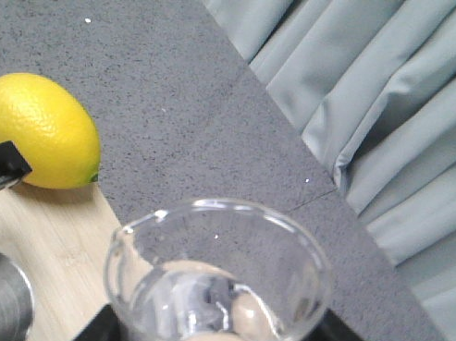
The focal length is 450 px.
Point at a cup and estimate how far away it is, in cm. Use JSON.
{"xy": [218, 284], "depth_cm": 12.1}
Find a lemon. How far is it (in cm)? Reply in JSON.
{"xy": [23, 108], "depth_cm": 26.8}
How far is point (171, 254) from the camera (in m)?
0.121
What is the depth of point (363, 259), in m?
0.524
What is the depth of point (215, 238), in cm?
12.0
